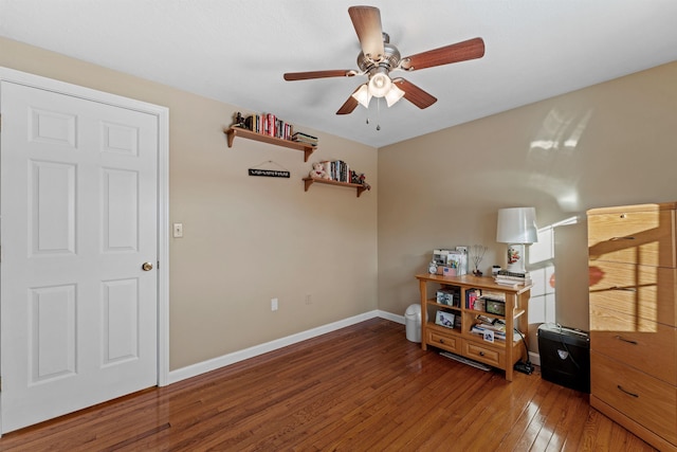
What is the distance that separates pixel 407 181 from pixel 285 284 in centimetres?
199

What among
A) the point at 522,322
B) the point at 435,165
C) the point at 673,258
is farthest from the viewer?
the point at 435,165

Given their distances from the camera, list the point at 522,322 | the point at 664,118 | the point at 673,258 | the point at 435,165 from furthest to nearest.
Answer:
1. the point at 435,165
2. the point at 522,322
3. the point at 664,118
4. the point at 673,258

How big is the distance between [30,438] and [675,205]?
398 centimetres

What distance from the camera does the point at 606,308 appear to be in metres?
1.91

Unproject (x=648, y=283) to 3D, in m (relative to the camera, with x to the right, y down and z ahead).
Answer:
(1.87, 0.34, 1.70)

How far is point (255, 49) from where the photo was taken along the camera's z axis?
6.07 ft

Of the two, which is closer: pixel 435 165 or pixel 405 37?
pixel 405 37

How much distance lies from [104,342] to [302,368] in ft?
4.98

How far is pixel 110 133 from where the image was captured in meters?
2.06

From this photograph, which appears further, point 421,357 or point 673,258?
point 421,357

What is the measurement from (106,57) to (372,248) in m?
3.26

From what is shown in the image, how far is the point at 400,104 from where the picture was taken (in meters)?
2.62

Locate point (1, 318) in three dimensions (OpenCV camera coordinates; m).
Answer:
(-2.05, 0.56, 1.72)

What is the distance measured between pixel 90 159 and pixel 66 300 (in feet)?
3.21

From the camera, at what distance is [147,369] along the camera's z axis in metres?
2.21

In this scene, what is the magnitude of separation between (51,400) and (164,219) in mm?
1359

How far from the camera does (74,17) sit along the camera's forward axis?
1579 millimetres

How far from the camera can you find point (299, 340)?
10.2 feet

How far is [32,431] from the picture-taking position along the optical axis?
5.74 ft

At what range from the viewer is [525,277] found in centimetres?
242

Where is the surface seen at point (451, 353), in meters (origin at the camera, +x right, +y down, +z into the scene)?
(1.10, 1.24, 2.77)
